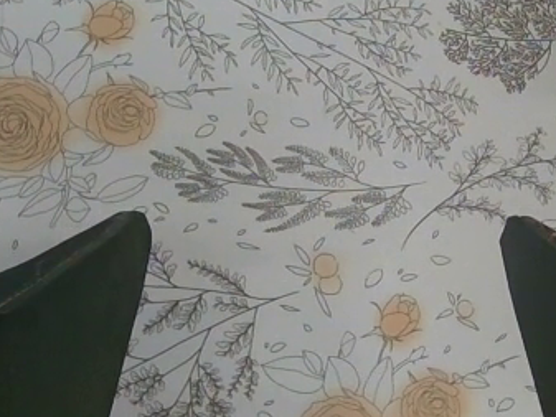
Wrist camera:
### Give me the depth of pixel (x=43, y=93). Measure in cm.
Approximately 26 cm

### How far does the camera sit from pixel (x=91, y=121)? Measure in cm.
Approximately 27 cm

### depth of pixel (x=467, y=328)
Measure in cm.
Approximately 28 cm

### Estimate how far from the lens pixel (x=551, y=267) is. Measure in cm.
Approximately 12 cm

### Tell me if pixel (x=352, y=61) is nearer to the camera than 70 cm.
Yes

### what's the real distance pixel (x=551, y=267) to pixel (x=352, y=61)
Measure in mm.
Approximately 181 mm

